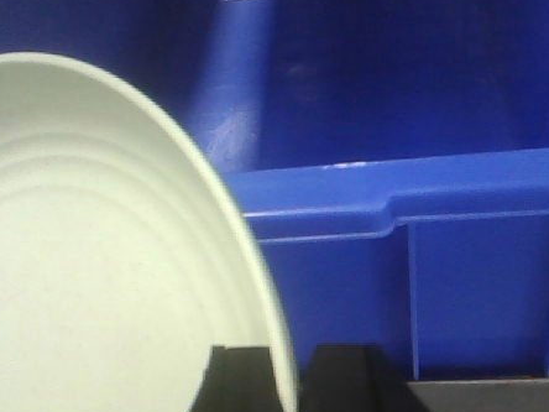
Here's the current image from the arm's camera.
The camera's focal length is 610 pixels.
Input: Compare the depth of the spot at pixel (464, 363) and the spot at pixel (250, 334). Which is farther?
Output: The spot at pixel (464, 363)
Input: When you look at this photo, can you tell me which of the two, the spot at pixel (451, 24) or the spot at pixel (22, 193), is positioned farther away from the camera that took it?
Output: The spot at pixel (451, 24)
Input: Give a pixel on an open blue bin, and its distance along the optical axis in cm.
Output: (421, 81), 51.9 centimetres
